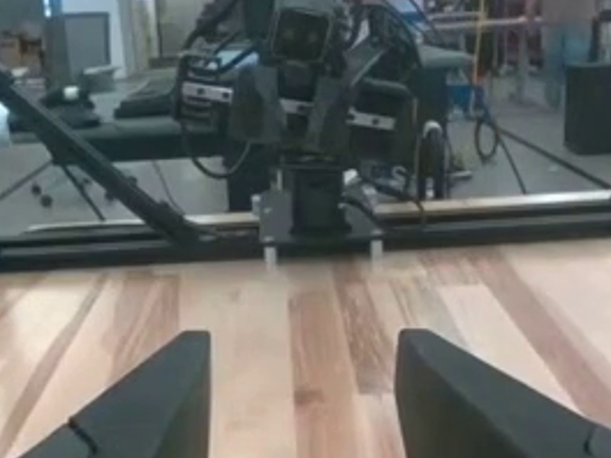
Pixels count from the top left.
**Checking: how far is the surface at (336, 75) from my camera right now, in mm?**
629 mm.

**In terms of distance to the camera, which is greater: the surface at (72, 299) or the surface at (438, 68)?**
The surface at (438, 68).

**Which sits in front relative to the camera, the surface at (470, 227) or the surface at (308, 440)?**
The surface at (308, 440).

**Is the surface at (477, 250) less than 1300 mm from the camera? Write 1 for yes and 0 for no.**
1

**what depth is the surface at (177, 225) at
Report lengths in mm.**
792 mm.

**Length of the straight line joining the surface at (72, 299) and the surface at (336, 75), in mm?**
317 mm.

